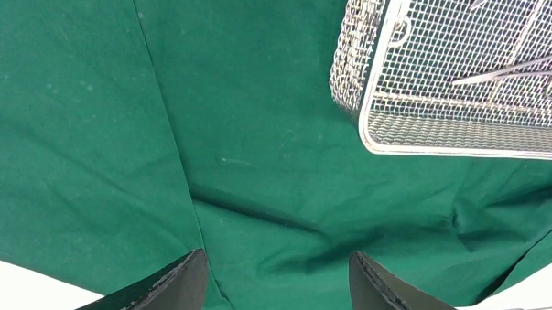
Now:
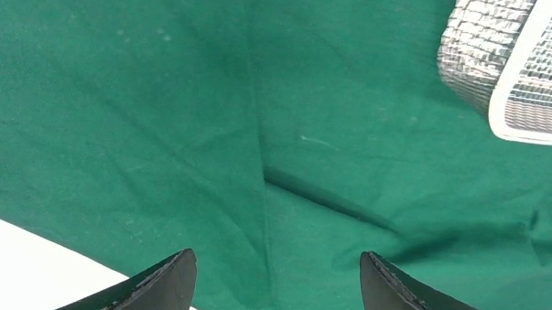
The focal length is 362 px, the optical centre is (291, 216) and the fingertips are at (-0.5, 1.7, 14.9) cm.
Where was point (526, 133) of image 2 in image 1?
[399, 148]
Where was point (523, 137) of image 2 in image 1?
[396, 151]
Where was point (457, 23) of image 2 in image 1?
[337, 60]
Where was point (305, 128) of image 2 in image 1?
[223, 151]
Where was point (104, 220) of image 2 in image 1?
[54, 241]
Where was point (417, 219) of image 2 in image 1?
[343, 221]
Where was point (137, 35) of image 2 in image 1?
[64, 87]
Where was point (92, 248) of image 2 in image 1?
[46, 265]
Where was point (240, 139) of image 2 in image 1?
[166, 165]
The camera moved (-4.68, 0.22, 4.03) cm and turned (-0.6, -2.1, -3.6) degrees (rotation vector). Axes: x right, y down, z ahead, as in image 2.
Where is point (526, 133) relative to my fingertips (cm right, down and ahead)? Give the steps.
In image 1: (399, 148)
Lens distortion: small
Corrected for the turn = (399, 148) rotated by (0.6, 2.1, 3.6) degrees = (418, 151)
Disparity in x = 418 - 526 = -108 px
Pixels from centre = 418 - 291 = 127 px
Depth = (focal length * move right - pixels from centre * move ahead) / disparity = (362 * (-4.68) - 127 * 4.03) / (-108) = (-1694.16 - 511.81) / (-108) = -2205.97 / (-108) = 20.4 cm
Right of the camera ≈ 13.5 cm
Down from the camera ≈ -4.7 cm
From the fingertips = (right, down, depth) - fingertips = (13.5, -4.7, 20.4) - (-0.5, 1.7, 14.9) = (14.0, -6.4, 5.5) cm
Would the fingertips close on that exact spot? no
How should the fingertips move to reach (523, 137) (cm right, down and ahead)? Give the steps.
In image 1: (396, 151)
Lens distortion: small
Corrected for the turn = (396, 151) rotated by (0.6, 2.1, 3.6) degrees = (415, 154)
Disparity in x = 415 - 523 = -108 px
Pixels from centre = 415 - 291 = 124 px
Depth = (focal length * move right - pixels from centre * move ahead) / disparity = (362 * (-4.68) - 124 * 4.03) / (-108) = (-1694.16 - 499.72) / (-108) = -2193.88 / (-108) = 20.3 cm
Right of the camera ≈ 13.2 cm
Down from the camera ≈ -4.5 cm
From the fingertips = (right, down, depth) - fingertips = (13.2, -4.5, 20.3) - (-0.5, 1.7, 14.9) = (13.7, -6.2, 5.4) cm
Would the fingertips close on that exact spot? no
